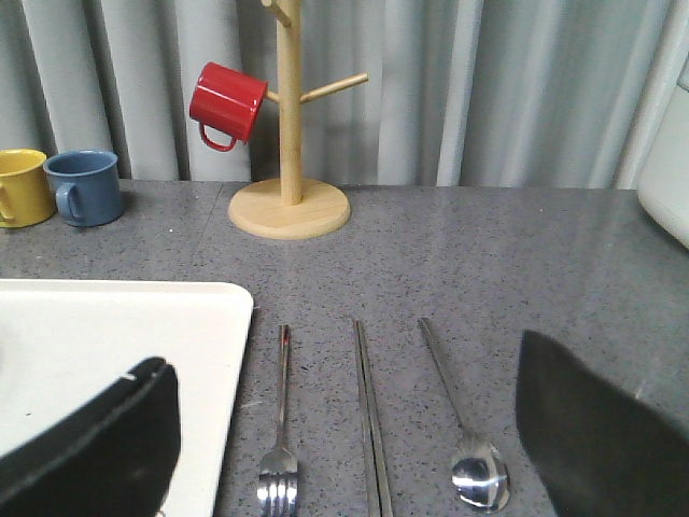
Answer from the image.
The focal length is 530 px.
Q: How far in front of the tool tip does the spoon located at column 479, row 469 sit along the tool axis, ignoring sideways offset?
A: 0.179 metres.
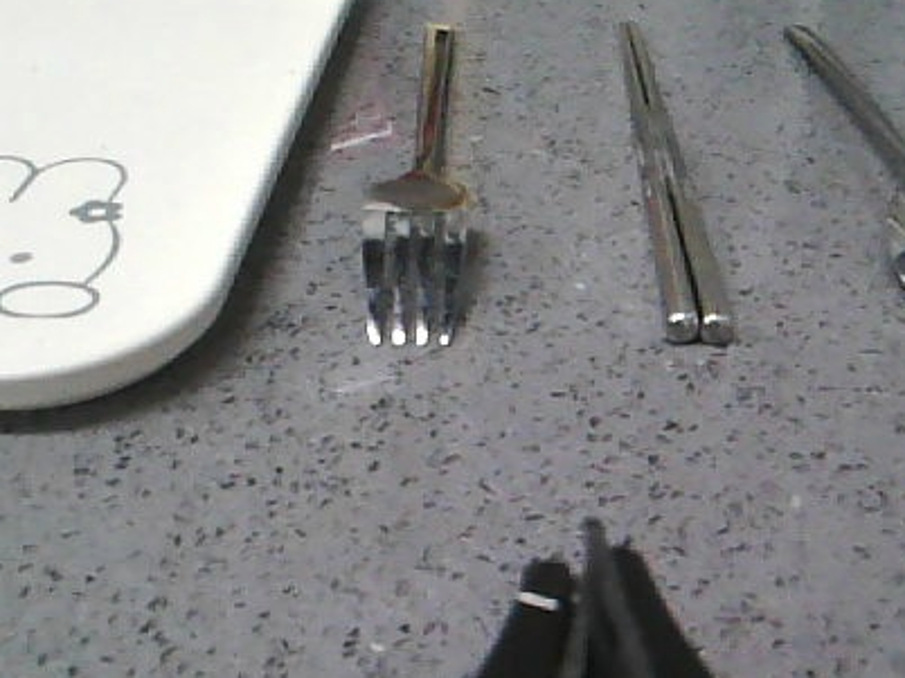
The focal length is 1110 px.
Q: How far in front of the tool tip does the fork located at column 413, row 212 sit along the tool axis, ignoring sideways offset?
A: 0.139 metres.
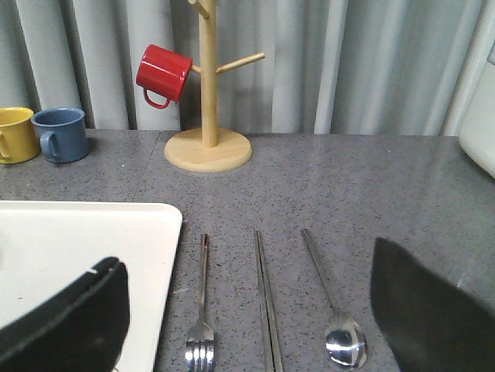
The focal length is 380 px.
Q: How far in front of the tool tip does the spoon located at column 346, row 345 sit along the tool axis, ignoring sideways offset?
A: 0.170 metres.
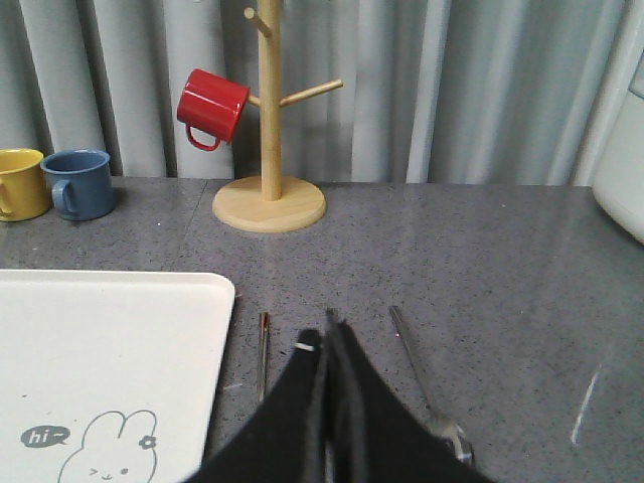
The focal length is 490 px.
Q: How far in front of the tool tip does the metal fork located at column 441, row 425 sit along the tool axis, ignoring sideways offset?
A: 0.197 metres.
